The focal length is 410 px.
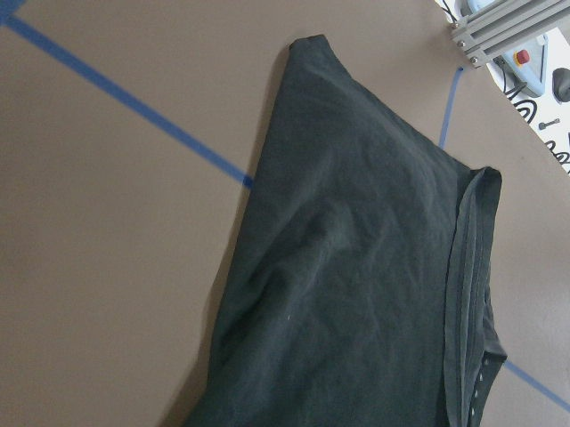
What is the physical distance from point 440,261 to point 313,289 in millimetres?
185

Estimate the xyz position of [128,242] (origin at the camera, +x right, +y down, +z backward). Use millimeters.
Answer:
(-100, 17, -264)

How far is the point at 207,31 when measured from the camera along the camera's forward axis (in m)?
0.332

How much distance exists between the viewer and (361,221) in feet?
1.298

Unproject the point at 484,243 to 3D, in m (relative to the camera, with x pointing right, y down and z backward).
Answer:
(0.248, 0.034, -0.515)

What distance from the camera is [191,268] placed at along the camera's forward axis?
28.5cm

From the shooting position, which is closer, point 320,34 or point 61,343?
point 61,343

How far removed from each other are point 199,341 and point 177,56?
0.208 m

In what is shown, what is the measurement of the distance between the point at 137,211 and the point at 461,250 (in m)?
0.372

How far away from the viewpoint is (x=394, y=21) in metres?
0.497

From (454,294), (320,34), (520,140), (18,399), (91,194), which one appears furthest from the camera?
(520,140)

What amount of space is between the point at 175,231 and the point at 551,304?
566 mm

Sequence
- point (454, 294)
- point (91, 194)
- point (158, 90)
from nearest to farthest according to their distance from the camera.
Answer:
point (91, 194) → point (158, 90) → point (454, 294)

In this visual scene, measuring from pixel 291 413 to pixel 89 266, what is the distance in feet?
0.587

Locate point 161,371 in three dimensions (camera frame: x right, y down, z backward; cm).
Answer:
(-7.8, 9.8, -26.1)

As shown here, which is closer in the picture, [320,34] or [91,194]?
[91,194]

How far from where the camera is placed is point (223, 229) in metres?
0.305

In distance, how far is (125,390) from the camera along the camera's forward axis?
246mm

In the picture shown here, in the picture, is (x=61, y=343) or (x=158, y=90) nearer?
(x=61, y=343)

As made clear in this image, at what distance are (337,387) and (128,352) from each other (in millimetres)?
172

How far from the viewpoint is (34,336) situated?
225 mm

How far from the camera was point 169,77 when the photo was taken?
0.304 meters

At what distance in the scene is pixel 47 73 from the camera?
25.5 centimetres
